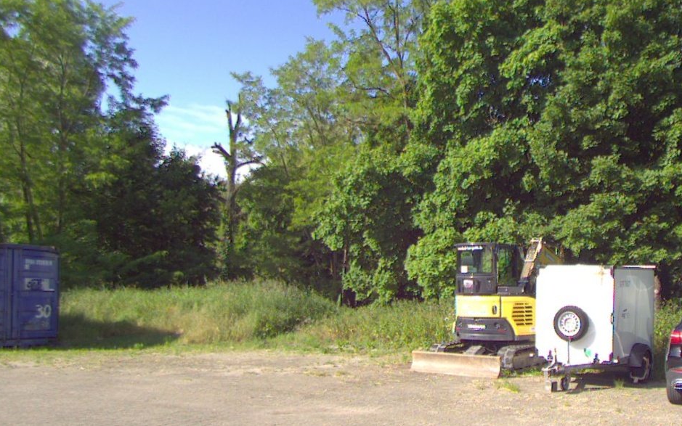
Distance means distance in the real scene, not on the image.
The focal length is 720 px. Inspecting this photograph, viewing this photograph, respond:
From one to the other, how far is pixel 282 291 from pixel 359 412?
14.0 m

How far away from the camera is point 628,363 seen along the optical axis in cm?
1197

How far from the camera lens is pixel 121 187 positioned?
1377 inches

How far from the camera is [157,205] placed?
37.4 meters

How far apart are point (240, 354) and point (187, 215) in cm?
2619

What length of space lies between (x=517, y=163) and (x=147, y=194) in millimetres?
18138

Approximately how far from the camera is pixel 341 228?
29245mm

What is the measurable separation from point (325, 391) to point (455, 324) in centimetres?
466

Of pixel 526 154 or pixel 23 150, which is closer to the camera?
pixel 526 154

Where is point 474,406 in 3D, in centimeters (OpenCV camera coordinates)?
(177, 244, 915)

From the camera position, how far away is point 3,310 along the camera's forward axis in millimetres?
18930

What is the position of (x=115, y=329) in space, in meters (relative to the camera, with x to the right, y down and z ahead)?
(-6.38, 3.24, 21.00)

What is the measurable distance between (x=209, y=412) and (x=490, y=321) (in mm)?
6732

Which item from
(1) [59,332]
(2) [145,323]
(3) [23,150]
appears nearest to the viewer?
(1) [59,332]

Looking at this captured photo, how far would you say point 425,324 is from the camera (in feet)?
60.5

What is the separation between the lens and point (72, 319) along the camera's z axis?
21185 millimetres

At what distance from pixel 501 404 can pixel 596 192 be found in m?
13.7

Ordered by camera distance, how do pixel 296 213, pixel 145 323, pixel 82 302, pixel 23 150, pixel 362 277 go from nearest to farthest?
pixel 145 323
pixel 82 302
pixel 362 277
pixel 296 213
pixel 23 150

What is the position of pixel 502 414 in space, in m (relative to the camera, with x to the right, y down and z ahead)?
(2.01, 2.41, 8.57)

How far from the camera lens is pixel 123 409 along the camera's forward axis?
8.99 metres

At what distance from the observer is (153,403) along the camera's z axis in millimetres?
9479

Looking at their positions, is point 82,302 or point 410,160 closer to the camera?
point 82,302

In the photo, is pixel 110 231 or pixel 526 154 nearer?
pixel 526 154
